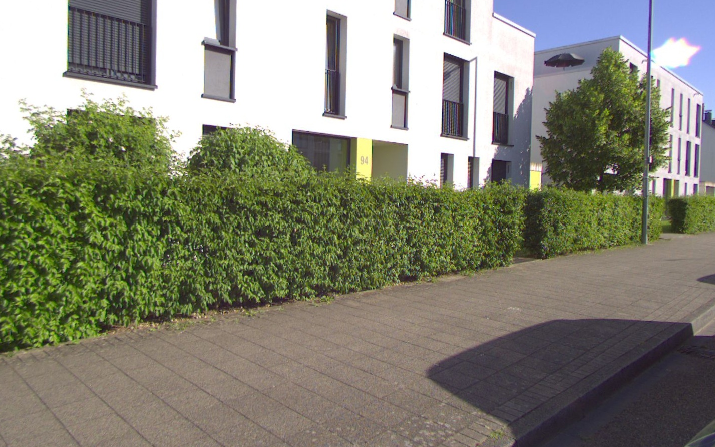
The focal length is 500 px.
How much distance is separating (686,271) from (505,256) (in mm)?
3359

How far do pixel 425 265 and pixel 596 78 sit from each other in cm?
1367

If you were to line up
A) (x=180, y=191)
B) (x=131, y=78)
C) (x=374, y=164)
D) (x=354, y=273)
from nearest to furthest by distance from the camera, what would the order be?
1. (x=180, y=191)
2. (x=354, y=273)
3. (x=131, y=78)
4. (x=374, y=164)

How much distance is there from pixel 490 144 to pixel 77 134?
13799mm

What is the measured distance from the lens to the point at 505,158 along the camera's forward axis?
17.9m

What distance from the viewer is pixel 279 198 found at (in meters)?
5.73

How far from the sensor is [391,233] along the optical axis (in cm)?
742

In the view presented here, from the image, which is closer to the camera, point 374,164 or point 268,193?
point 268,193

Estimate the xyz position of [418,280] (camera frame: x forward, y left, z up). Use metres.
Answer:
(7.81, -0.92, -0.83)

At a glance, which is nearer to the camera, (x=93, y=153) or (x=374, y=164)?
(x=93, y=153)

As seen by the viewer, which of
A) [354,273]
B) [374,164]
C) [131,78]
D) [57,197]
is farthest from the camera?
[374,164]

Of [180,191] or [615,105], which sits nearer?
[180,191]

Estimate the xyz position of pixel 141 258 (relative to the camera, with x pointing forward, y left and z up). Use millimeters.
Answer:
(4579, 2061, -328)

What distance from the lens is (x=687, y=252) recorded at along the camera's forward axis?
13.6 metres

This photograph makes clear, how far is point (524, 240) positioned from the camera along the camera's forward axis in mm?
11840

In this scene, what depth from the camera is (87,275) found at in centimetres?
415

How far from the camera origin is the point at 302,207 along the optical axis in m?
5.99

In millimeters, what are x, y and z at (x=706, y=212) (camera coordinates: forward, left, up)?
(22771, -14603, 500)

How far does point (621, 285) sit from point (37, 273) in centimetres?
807

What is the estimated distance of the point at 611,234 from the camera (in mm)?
14772

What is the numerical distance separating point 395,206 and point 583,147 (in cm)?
1526

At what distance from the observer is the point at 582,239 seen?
13146mm

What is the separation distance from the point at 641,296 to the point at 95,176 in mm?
7302
